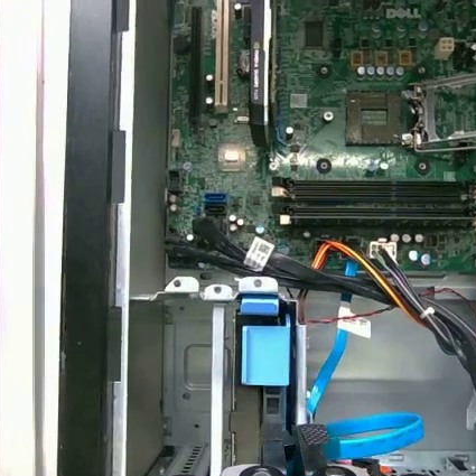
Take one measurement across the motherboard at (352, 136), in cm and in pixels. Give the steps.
Physical span ≈ 21.6 cm
Opposite edges: (170, 136), (459, 136)
Span in the image = 459 - 170 = 289 px
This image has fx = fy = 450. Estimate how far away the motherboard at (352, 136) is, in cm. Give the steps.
Distance = focal length * physical span / span in the image = 450 * 21.6 / 289 = 33.6 cm
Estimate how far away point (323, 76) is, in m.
0.34
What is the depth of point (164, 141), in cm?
33.3
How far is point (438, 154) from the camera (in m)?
0.34
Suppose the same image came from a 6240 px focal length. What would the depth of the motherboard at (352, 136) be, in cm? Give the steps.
Distance = focal length * physical span / span in the image = 6240 * 21.6 / 289 = 466.4 cm
